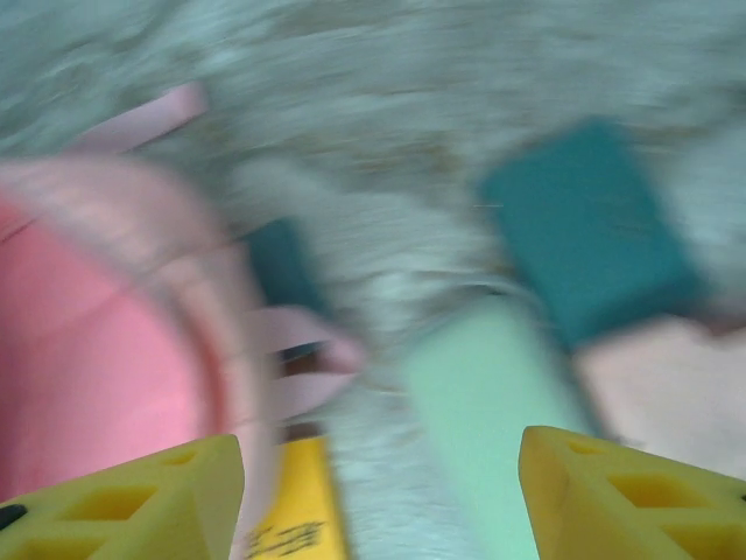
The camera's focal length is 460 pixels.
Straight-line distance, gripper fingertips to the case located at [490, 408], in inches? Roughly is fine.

5 inches

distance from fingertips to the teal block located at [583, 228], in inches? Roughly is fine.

7 inches

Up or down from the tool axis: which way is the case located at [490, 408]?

down

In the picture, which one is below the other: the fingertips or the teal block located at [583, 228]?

the fingertips

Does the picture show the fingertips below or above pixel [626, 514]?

above

